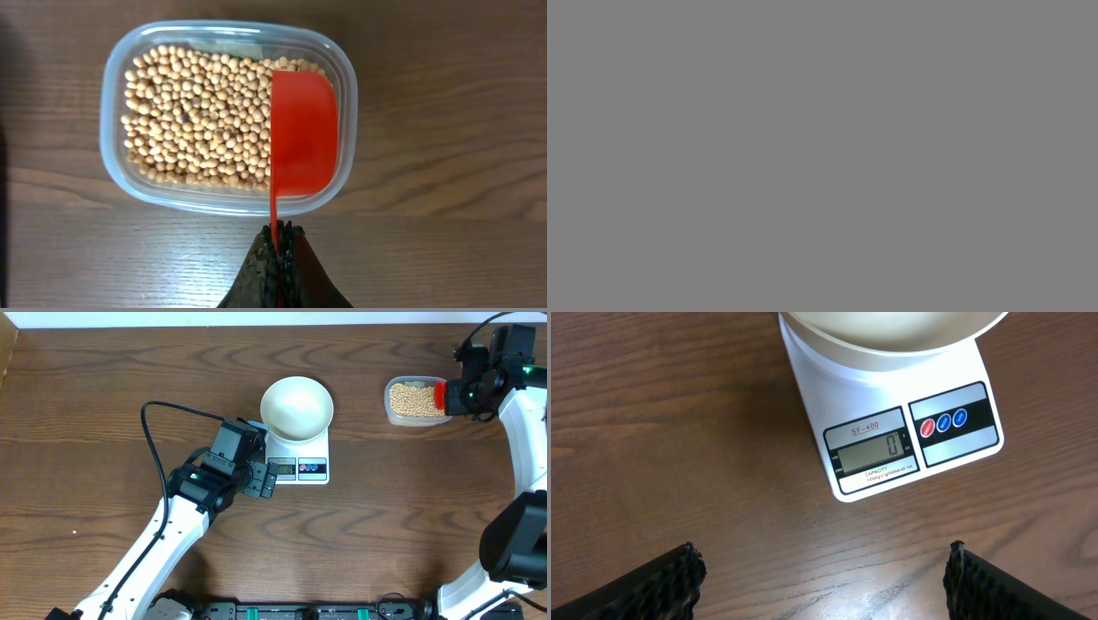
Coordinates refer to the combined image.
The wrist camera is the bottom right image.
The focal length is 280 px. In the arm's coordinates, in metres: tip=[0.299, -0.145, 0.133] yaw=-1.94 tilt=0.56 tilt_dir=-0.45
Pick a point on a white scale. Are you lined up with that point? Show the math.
White scale: pixel (893, 439)
Where the gripper would land: (816, 523)
Error right in the picture ≈ 0.060 m
Error up in the picture ≈ 0.068 m
Picture right, in the arm's axes = (cos(yaw), sin(yaw)) = (cos(-1.94), sin(-1.94)) = (-0.361, -0.933)
Picture up, in the arm's axes = (-sin(yaw), cos(yaw)) = (0.933, -0.361)
Move = error right · picture right + error up · picture up = 0.060 · (-0.361, -0.933) + 0.068 · (0.933, -0.361) = (0.042, -0.081) m
Target = tip + move = (0.299, -0.145) + (0.042, -0.081) = (0.341, -0.226) m
Distance to move = √(0.042² + (-0.081)²) = 0.091 m
Lined up (within 0.02 m)? 0.091 ≥ 0.02, so no
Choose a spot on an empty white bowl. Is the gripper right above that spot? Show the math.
Empty white bowl: pixel (893, 333)
Where the gripper would land: (816, 523)
Error right in the picture ≈ 0.055 m
Error up in the picture ≈ 0.144 m
Picture right, in the arm's axes = (cos(yaw), sin(yaw)) = (cos(-1.94), sin(-1.94)) = (-0.361, -0.933)
Picture up, in the arm's axes = (-sin(yaw), cos(yaw)) = (0.933, -0.361)
Move = error right · picture right + error up · picture up = 0.055 · (-0.361, -0.933) + 0.144 · (0.933, -0.361) = (0.114, -0.103) m
Target = tip + move = (0.299, -0.145) + (0.114, -0.103) = (0.413, -0.248) m
Distance to move = √(0.114² + (-0.103)²) = 0.154 m
Lined up (within 0.02 m)? 0.154 ≥ 0.02, so no
